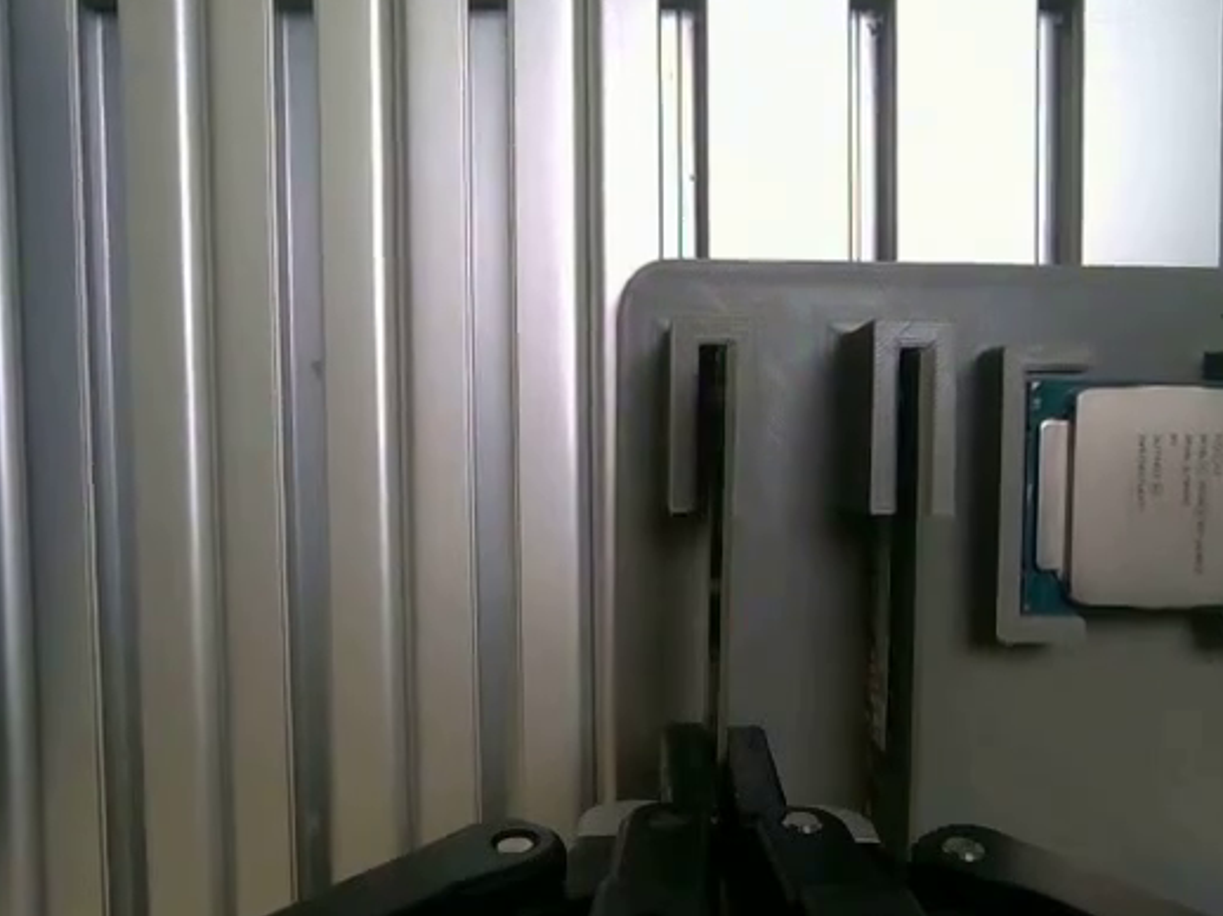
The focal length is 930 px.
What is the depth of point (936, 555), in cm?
18.8
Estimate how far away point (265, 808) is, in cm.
19.8
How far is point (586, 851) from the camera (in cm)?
11.1
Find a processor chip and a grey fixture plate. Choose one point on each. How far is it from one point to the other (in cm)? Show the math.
Processor chip: pixel (1167, 459), depth: about 17.3 cm
Grey fixture plate: pixel (1214, 773), depth: about 19.0 cm
Gap in the image plane: about 6.7 cm
Depth gap = 19.0 - 17.3 = 1.7 cm
Straight-line distance = sqrt(gap in the image plane^2 + depth gap^2) = sqrt(6.7^2 + 1.7^2) = 6.9 cm
